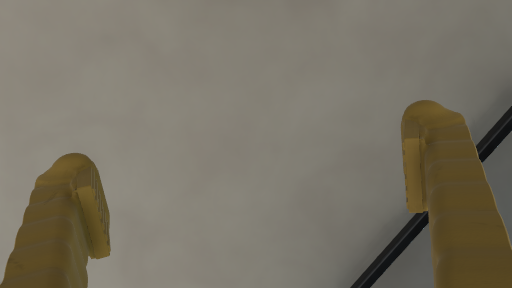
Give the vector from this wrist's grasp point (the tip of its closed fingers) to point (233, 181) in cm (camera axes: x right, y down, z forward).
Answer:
(-7.6, 12.0, 146.0)

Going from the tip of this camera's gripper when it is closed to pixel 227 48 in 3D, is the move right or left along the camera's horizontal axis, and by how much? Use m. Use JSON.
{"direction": "left", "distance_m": 0.089}

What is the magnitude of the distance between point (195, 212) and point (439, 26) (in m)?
1.031

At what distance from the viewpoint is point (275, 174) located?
1692 mm

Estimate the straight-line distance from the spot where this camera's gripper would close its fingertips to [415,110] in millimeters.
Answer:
79

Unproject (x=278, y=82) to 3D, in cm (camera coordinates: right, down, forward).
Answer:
(7.4, -20.2, 159.2)

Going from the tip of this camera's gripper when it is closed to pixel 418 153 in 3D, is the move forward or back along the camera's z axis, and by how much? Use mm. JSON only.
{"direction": "back", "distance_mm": 45}

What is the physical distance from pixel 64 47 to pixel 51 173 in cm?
144.3

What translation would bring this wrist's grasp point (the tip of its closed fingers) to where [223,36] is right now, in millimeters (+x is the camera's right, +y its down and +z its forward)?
(-101, -352, 1304)

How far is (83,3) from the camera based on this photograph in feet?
4.875

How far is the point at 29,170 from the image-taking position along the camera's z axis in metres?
1.645

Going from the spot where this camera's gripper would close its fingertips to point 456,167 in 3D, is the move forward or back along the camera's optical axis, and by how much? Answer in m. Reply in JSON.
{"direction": "back", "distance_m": 0.074}

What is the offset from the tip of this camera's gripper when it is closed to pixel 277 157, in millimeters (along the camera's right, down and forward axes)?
(76, 36, 1440)

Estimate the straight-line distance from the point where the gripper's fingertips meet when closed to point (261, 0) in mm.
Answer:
1355

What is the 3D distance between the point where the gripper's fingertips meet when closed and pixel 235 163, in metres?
1.442

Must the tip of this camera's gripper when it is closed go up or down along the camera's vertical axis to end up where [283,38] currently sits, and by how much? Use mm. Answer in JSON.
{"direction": "up", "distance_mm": 348}

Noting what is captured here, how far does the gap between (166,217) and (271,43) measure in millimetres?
711

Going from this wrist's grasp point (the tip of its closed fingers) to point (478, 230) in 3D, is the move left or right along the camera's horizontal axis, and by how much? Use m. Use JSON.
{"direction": "right", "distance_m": 0.057}

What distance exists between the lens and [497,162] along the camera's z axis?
1.719 metres

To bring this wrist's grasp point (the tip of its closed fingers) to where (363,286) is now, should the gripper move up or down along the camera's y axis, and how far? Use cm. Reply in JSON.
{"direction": "down", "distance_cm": 45.1}
